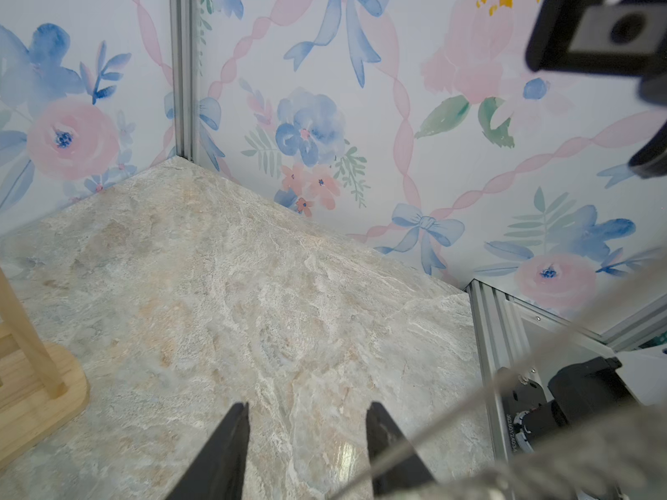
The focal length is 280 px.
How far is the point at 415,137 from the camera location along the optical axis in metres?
0.517

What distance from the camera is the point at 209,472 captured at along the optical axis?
61 millimetres

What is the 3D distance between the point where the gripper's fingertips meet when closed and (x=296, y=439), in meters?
0.250

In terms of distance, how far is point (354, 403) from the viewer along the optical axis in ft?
1.148

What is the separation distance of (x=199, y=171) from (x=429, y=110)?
1.531 ft

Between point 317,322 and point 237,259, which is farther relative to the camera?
point 237,259

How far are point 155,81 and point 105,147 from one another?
15.3 cm

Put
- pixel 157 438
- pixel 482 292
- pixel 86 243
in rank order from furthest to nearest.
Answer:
pixel 482 292 > pixel 86 243 > pixel 157 438

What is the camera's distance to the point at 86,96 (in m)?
0.400

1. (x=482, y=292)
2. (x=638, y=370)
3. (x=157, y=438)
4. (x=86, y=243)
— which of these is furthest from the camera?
(x=482, y=292)

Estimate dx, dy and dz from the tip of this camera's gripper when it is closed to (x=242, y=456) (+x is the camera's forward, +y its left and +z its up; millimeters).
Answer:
(-13, 19, -7)

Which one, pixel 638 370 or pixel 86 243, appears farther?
pixel 86 243

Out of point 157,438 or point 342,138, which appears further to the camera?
point 342,138

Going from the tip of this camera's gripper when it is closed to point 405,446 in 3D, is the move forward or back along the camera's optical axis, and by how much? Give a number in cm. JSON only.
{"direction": "back", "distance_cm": 2.0}

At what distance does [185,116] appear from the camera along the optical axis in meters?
0.586

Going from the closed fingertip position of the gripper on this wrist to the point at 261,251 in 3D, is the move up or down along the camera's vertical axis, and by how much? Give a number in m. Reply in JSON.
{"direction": "up", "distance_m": 0.049}

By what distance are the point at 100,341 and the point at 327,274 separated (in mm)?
328

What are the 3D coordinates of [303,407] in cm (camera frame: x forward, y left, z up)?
(32.4, 3.7, -17.4)

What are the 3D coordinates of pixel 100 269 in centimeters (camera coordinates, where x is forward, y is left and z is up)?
(35.4, 31.9, -2.5)

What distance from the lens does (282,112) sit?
55.6 cm

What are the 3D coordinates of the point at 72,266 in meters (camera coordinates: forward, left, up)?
(0.343, 0.349, -0.021)

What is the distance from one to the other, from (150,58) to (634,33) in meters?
0.631

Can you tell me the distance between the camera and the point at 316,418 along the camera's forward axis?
321 millimetres

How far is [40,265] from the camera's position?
0.329 metres

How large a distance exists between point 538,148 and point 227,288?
0.532 meters

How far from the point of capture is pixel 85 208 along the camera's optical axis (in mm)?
416

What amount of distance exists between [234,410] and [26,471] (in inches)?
11.29
